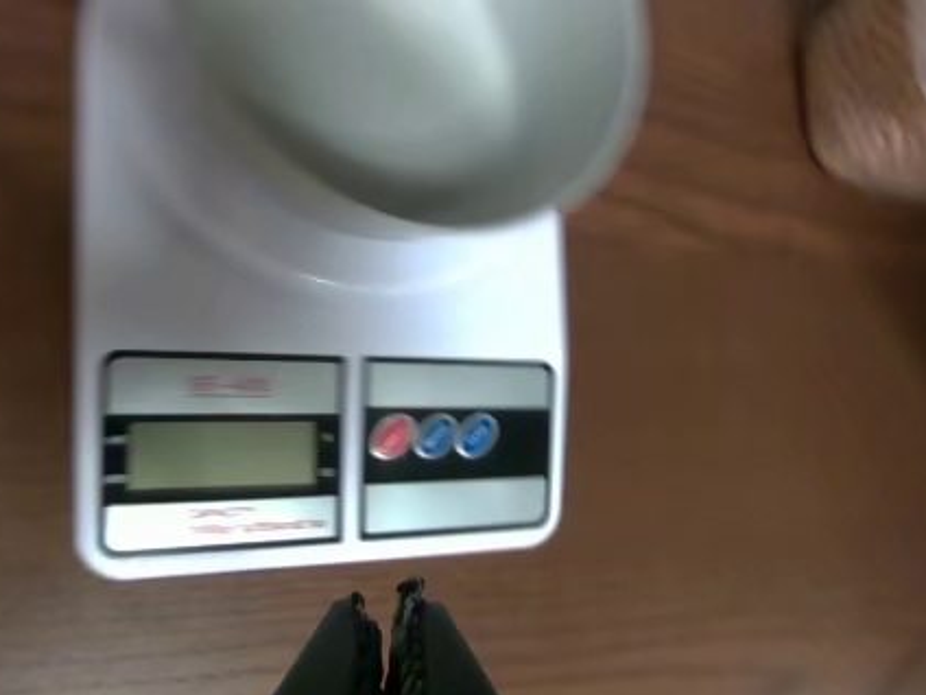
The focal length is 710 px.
Q1. Should the operator aim the camera further right or left to push the grey display out of the frame sooner?
A: right
B: left
A1. A

Q2. Would cropping away the left half of this picture keep the part of the white rectangular digital scale at (322, 363) in view?
A: yes
B: no
A2. B

